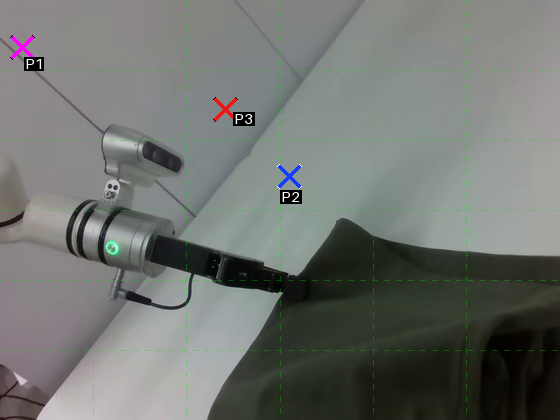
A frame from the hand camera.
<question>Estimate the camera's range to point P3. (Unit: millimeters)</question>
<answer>Close to 1057 mm.</answer>
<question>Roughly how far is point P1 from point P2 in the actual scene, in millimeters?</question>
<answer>My estimate is 494 mm.</answer>
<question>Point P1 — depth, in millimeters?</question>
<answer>Around 879 mm.</answer>
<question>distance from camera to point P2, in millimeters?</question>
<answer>Maybe 802 mm.</answer>
